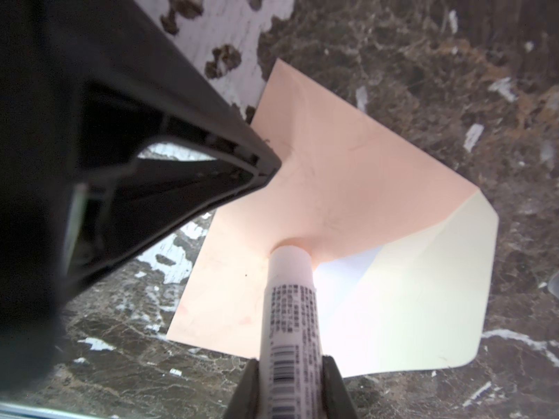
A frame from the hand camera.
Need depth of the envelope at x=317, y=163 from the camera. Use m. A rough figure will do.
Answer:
about 0.11 m
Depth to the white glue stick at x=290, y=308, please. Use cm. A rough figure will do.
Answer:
about 9 cm
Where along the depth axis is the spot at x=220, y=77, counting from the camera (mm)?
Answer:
about 92 mm
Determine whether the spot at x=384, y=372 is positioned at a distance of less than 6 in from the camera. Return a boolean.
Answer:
false
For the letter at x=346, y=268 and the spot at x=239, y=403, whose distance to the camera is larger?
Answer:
the letter at x=346, y=268
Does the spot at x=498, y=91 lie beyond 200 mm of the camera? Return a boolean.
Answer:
false
